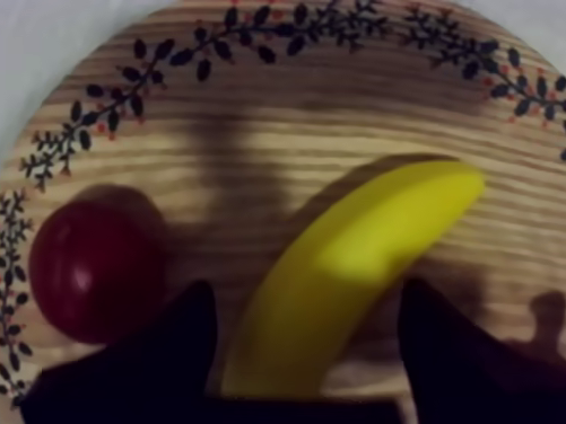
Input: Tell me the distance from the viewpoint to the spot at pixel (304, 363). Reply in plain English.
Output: It's 123 mm away.
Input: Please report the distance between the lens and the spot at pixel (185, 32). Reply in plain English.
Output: I'd estimate 144 mm.
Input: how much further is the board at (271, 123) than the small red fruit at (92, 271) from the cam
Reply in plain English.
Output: Estimated 30 mm.
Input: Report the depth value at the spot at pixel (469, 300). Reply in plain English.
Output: 155 mm.
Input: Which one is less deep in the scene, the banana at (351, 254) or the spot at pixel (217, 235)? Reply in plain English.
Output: Closer: the banana at (351, 254)
